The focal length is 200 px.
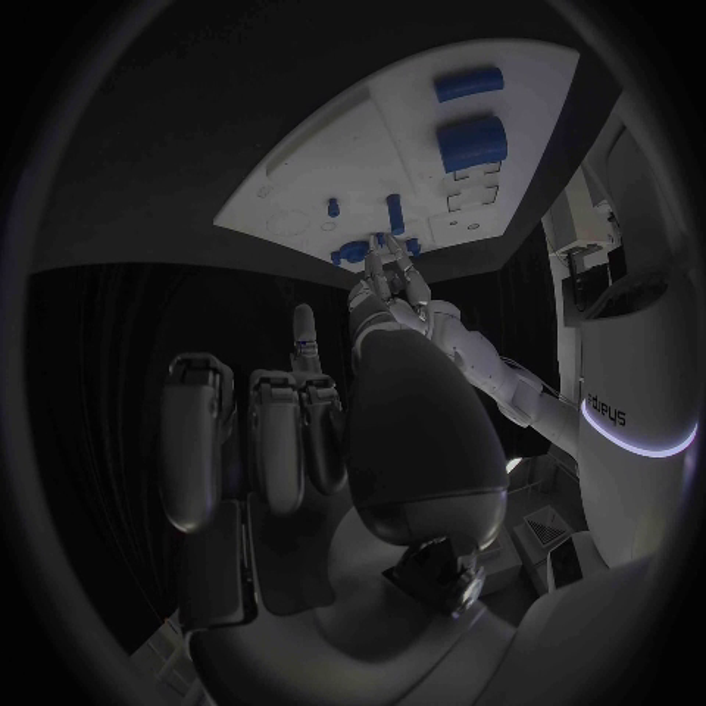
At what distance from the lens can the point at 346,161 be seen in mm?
146

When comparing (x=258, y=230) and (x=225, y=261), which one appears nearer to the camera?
(x=258, y=230)

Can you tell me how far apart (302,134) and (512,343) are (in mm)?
1732

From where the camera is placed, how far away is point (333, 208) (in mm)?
196

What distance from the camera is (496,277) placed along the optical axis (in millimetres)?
1202

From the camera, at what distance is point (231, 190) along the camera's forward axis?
0.553ft

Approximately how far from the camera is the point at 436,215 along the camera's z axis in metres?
0.270

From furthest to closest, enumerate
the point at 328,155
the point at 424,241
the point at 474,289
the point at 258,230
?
the point at 474,289
the point at 424,241
the point at 258,230
the point at 328,155

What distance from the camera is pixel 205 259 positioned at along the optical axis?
27.6cm

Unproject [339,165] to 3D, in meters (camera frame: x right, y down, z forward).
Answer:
(-0.008, -0.136, 0.150)

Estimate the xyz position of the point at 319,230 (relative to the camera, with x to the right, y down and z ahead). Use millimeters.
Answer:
(-43, -151, 281)

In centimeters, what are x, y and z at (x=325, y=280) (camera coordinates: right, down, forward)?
(-6.4, -16.6, 54.9)

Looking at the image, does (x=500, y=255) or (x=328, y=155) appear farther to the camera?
(x=500, y=255)

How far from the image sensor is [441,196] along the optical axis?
0.223m

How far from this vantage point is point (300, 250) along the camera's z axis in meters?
0.335

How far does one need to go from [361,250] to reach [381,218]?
0.277 feet

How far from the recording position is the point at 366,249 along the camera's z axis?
0.350 meters

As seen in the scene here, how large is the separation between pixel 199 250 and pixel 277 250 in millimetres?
137

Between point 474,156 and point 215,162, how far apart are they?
0.760 feet

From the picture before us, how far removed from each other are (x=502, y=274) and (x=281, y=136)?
1.618 meters

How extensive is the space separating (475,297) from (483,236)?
3.917 feet

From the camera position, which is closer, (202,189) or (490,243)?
(202,189)

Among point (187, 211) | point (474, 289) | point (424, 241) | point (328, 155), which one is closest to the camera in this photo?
point (328, 155)
